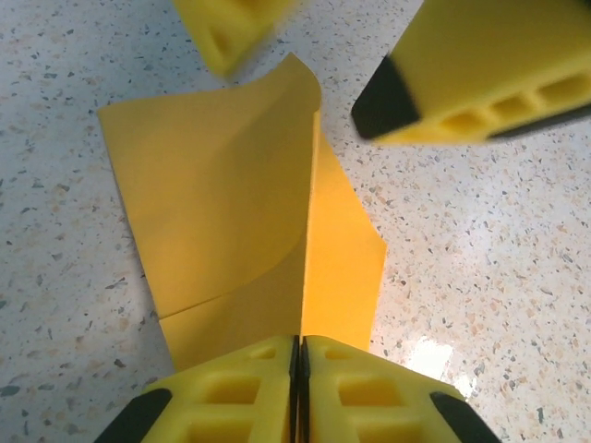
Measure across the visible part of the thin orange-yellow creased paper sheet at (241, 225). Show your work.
Real size: about 9.3 cm
Opposite edges: (140, 256), (354, 192)
Apparent size = sqrt((354 - 140)^2 + (256 - 192)^2) = 223 px
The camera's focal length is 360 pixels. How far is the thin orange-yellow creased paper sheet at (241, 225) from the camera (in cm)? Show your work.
Distance = focal length * real size / apparent size = 360 * 9.3 / 223 = 15.0 cm
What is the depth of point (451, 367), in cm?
13.9
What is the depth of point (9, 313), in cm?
11.2
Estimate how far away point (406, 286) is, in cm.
15.0
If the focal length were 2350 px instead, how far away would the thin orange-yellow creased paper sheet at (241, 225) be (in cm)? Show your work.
Distance = focal length * real size / apparent size = 2350 * 9.3 / 223 = 98.0 cm
